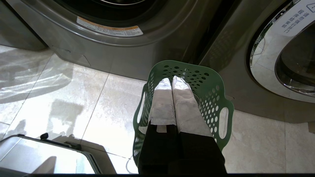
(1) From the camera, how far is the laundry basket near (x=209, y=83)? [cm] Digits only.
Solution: 66.0
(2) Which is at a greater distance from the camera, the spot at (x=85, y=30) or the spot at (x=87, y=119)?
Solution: spot at (x=87, y=119)
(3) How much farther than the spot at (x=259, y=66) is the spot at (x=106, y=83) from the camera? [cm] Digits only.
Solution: 39.1
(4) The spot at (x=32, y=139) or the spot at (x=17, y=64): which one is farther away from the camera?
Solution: spot at (x=17, y=64)
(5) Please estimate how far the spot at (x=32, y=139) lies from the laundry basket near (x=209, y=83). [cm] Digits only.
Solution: 66.4
